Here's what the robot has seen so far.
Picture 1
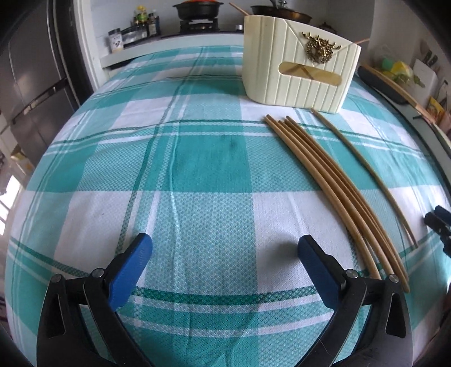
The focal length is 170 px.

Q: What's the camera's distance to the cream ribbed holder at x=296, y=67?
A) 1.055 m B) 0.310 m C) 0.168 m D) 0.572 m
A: C
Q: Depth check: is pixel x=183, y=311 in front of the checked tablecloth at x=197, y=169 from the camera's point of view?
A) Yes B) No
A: A
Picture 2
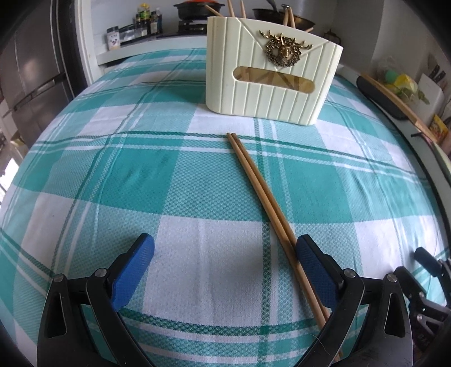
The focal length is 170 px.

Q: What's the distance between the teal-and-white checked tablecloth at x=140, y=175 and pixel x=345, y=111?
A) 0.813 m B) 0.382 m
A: B
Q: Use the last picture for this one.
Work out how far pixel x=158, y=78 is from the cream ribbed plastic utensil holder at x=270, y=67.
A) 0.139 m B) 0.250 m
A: B
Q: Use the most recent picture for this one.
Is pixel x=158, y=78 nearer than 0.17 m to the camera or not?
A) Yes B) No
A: B
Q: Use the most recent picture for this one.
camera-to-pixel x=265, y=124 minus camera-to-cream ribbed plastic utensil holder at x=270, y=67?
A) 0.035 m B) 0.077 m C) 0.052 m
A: C
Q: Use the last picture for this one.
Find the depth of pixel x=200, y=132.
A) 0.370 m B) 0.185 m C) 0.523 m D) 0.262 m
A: B
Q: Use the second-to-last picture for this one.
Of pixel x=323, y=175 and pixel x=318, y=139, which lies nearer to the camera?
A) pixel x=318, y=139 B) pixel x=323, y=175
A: B
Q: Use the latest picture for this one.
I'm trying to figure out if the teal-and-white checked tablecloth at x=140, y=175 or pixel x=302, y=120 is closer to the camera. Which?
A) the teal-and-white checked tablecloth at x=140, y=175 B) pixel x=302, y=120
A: A
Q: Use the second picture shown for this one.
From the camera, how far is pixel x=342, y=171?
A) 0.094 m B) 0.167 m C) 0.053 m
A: B
